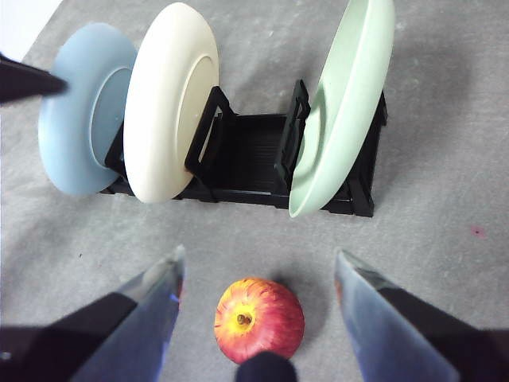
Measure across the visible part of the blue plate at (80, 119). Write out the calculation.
Physical size ≈ 17.7 cm
Opposite edges: (71, 193), (96, 24)
Size in pixels = √((96 - 71)² + (193 - 24)²) = 171 px
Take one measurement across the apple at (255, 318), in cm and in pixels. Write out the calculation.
Physical size ≈ 7.1 cm
Opposite edges: (215, 323), (302, 314)
Size in pixels = √((302 - 215)² + (323 - 314)²) = 87 px
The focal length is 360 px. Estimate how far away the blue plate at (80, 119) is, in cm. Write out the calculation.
Distance from the camera = focal length × physical size / size in pixels = 360 × 17.7 / 171 = 37.3 cm
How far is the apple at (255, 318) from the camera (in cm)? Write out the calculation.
Distance from the camera = focal length × physical size / size in pixels = 360 × 7.1 / 87 = 29.4 cm
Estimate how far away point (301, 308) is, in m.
0.328
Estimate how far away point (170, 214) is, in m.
0.440
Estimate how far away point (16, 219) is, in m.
0.559
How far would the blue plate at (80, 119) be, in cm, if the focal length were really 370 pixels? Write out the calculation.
Distance from the camera = focal length × physical size / size in pixels = 370 × 17.7 / 171 = 38.3 cm
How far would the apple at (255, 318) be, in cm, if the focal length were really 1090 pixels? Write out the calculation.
Distance from the camera = focal length × physical size / size in pixels = 1090 × 7.1 / 87 = 89.0 cm
